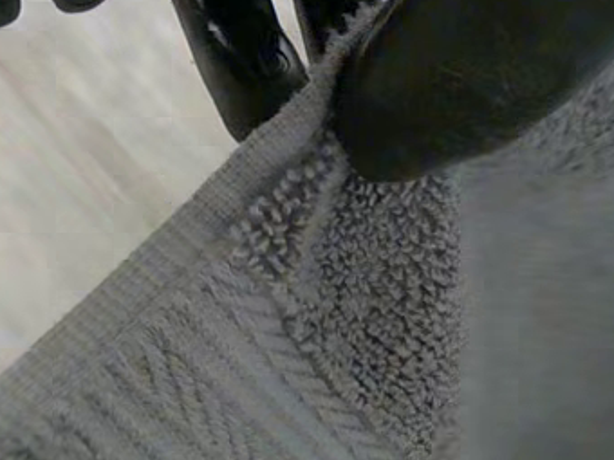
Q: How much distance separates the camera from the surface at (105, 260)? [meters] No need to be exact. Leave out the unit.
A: 0.65
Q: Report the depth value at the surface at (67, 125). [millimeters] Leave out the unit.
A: 676
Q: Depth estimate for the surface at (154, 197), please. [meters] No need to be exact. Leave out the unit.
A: 0.68
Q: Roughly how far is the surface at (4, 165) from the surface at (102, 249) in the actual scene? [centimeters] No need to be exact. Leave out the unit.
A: 12
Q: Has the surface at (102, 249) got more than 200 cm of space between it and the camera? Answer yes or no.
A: No
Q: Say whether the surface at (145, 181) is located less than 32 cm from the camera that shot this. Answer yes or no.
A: No
